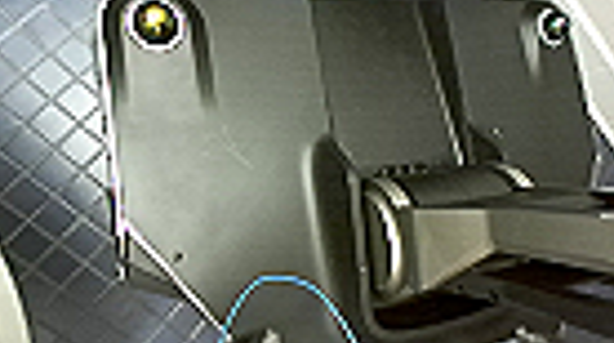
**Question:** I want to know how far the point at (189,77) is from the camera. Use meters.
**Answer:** 0.409 m

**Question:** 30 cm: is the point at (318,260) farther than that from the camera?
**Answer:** yes

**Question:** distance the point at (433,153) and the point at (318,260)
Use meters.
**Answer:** 0.218 m

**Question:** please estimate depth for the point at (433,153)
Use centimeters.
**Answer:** 51.7 cm

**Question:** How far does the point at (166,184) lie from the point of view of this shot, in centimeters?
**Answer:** 38.7 cm

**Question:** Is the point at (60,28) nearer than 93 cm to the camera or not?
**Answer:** yes

